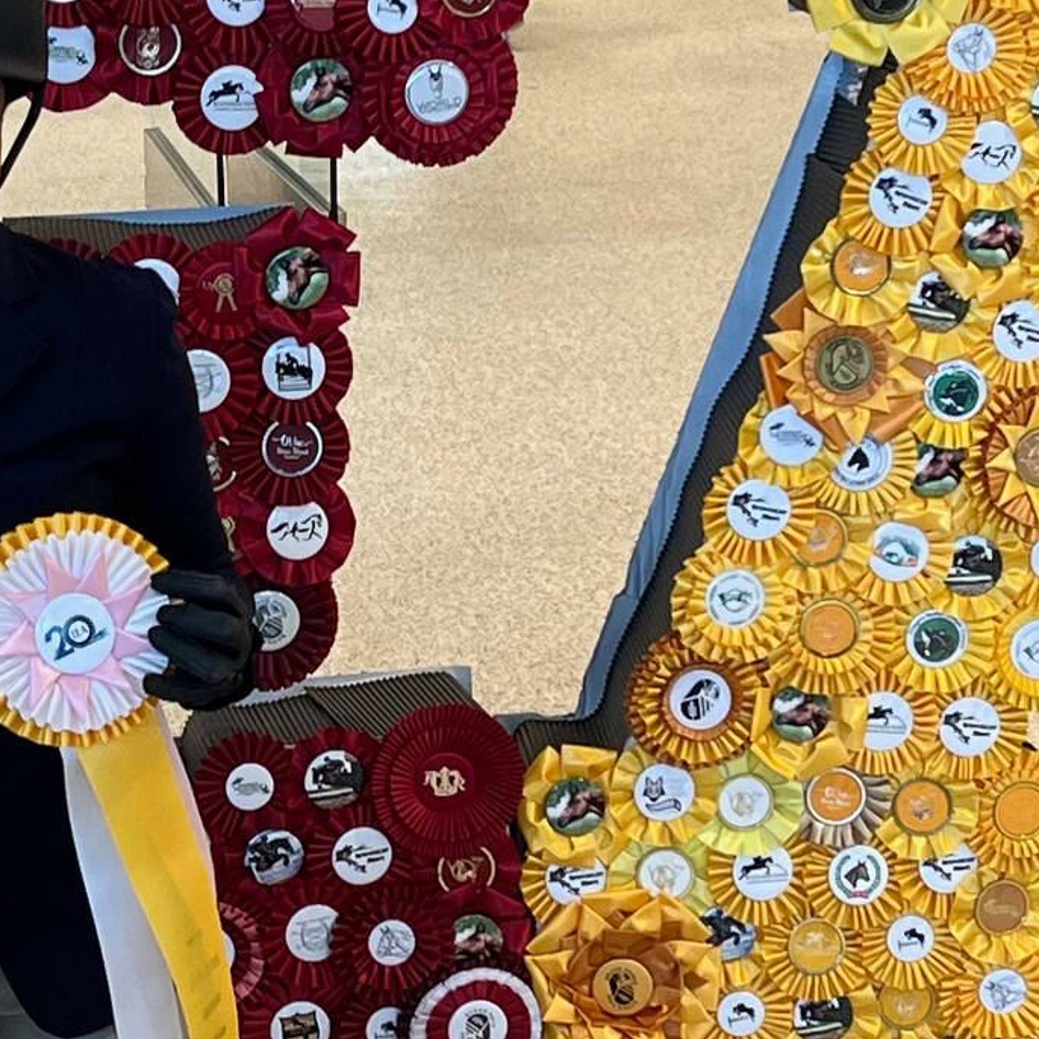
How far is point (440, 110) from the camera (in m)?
2.363
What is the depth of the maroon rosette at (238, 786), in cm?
250.8
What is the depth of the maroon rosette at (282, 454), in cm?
241.0
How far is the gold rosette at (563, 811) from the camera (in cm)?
255.5
